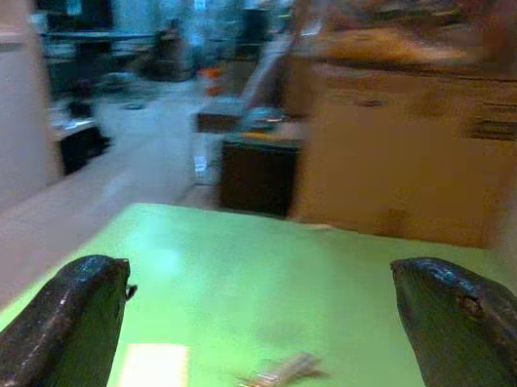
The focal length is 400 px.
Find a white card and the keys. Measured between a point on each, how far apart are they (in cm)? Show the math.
White card: pixel (153, 376), depth: about 37.1 cm
Keys: pixel (276, 370), depth: about 37.6 cm
Difference in the image plane: about 11.5 cm
Depth difference = 37.6 - 37.1 = 0.5 cm
Straight-line distance = sqrt(difference in the image plane^2 + depth difference^2) = sqrt(11.5^2 + 0.5^2) = 11.5 cm
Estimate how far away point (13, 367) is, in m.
0.062
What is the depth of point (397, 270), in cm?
10.1
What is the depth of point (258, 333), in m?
0.436
